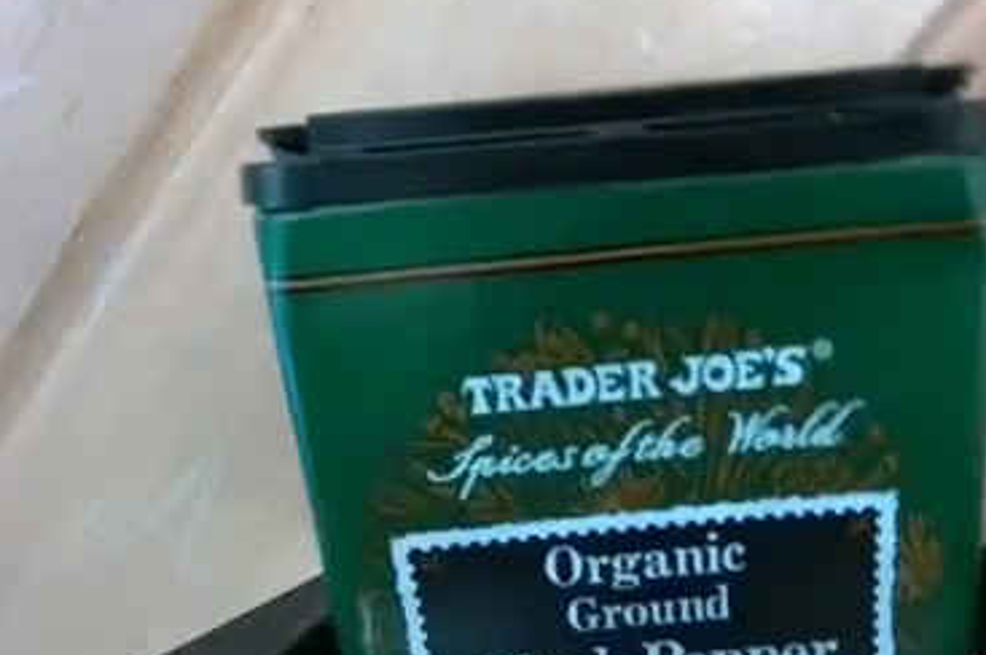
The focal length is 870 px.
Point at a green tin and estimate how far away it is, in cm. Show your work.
Pixel: (632, 293)
Edge pixels: (311, 500), (983, 485)
Span in the image = √((983 − 311)² + (500 − 485)²) = 672 px
Real span ≈ 5.2 cm
Depth = focal length × real span ÷ span in the image = 870 × 5.2 ÷ 672 = 6.7 cm
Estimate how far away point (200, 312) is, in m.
0.090
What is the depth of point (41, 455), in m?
0.095
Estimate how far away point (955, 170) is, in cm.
5.9
